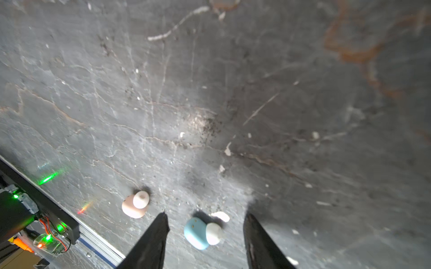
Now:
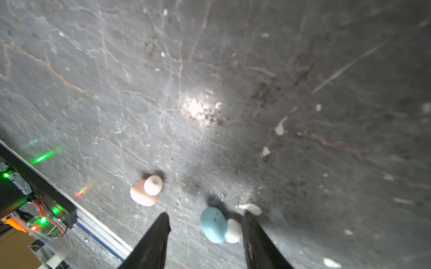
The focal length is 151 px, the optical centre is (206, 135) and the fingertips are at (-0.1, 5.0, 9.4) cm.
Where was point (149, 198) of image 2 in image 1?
[138, 211]
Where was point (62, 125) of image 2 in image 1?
[65, 151]
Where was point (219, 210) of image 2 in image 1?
[197, 218]
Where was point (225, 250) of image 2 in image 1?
[208, 255]
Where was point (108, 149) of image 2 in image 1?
[103, 170]
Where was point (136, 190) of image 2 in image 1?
[126, 204]
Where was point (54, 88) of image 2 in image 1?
[58, 121]
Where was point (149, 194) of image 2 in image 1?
[138, 207]
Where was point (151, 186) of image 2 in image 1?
[138, 200]
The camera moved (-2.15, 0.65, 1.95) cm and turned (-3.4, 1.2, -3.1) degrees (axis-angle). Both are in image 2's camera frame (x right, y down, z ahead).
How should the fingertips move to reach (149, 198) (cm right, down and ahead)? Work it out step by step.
Match in image 1: (138, 211)
Lens distortion: small
With the camera's turn undone = (138, 211) rotated by (3.4, -1.2, 3.1) degrees = (132, 197)
Disparity in x = 132 - 149 = -17 px
Pixels from centre = 132 - 206 = -74 px
Depth = (focal length * move right - pixels from centre * move ahead) / disparity = (151 * (-2.15) - (-74) * 1.95) / (-17) = (-324.65 - (-144.3)) / (-17) = -180.35 / (-17) = 10.6 cm
Right of the camera ≈ -4.0 cm
Down from the camera ≈ 4.2 cm
From the fingertips = (right, down, depth) - fingertips = (-4.0, 4.2, 10.6) - (-0.1, 5.0, 9.4) = (-3.9, -0.8, 1.2) cm
Between the fingers? maybe
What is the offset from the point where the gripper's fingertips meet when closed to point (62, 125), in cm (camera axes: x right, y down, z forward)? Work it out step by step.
Match in image 1: (65, 151)
Lens distortion: small
With the camera's turn undone = (65, 151) rotated by (3.4, -1.2, 3.1) degrees = (59, 134)
Disparity in y = 134 - 125 = 9 px, too small to triangulate
Estimated depth ≈ 13.1 cm
Right of the camera = (x - centre x) * depth / focal length = (62 - 206) * 13.1 / 151 = -12.5 cm
Down from the camera = (y - centre y) * depth / focal length = (125 - 135) * 13.1 / 151 = -0.9 cm
From the fingertips = (right, down, depth) - fingertips = (-12.5, -0.9, 13.1) - (-0.1, 5.0, 9.4) = (-12.4, -5.9, 3.7) cm
Between the fingers? no
